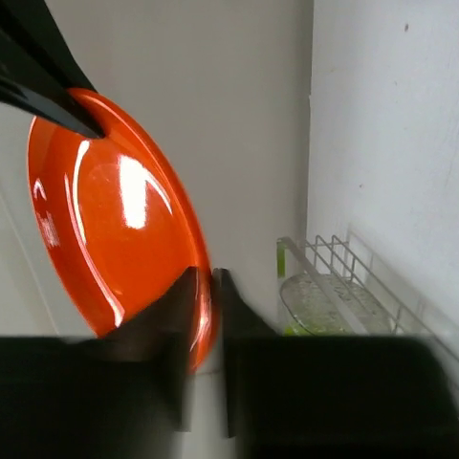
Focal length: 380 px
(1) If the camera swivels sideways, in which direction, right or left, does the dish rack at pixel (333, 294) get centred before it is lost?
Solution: Right.
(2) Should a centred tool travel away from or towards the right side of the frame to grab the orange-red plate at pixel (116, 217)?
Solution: Away from.
